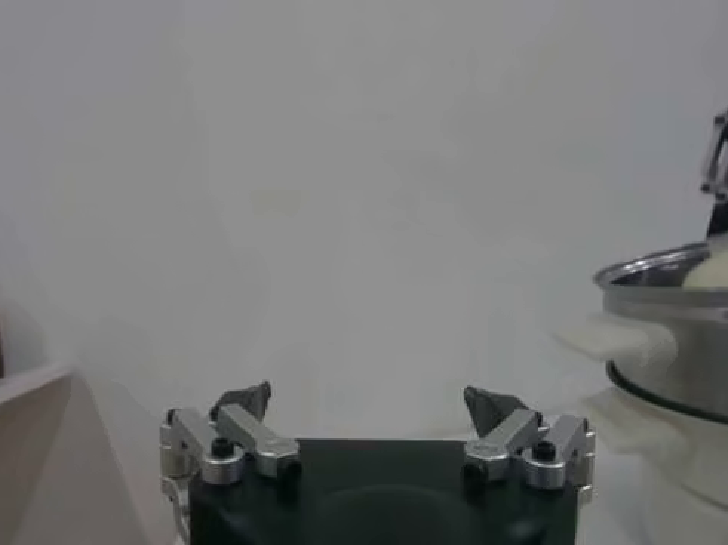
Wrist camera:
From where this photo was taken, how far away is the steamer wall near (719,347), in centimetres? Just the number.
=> 26.3
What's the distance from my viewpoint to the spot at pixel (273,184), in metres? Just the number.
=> 0.647
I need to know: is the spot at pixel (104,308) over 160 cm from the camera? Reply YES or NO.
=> NO
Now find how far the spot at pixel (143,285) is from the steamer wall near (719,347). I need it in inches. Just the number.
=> 24.9
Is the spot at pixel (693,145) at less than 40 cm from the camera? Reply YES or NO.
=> NO
